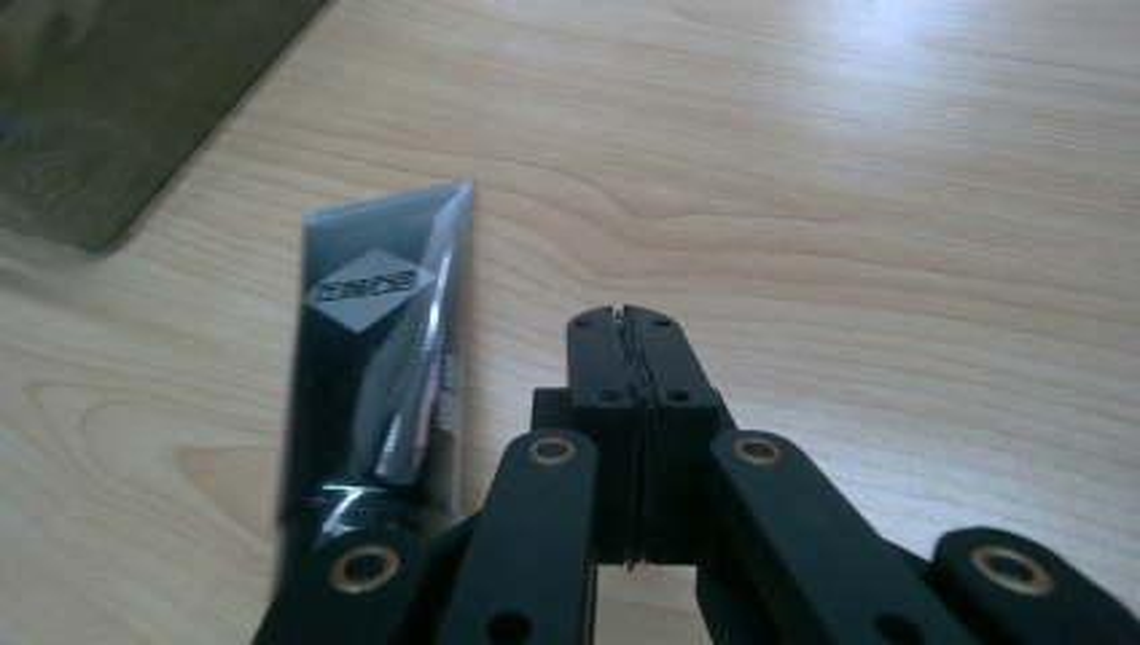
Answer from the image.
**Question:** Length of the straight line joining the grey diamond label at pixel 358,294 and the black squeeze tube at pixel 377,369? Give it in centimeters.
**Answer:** Roughly 2.8 cm.

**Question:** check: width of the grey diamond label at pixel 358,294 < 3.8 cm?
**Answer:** Yep

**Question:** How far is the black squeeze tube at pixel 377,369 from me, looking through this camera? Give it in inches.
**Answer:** The black squeeze tube at pixel 377,369 sits about 6.0 in away.

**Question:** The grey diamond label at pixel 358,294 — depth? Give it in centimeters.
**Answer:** Around 17.0 cm.

